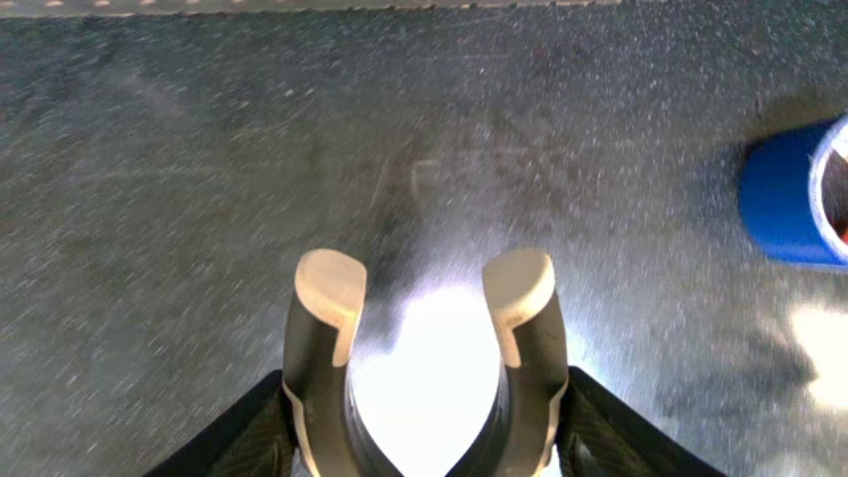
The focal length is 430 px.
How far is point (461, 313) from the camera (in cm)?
27.1
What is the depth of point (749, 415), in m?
0.282
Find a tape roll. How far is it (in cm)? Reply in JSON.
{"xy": [795, 186], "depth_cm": 24.2}
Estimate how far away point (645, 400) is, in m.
0.278
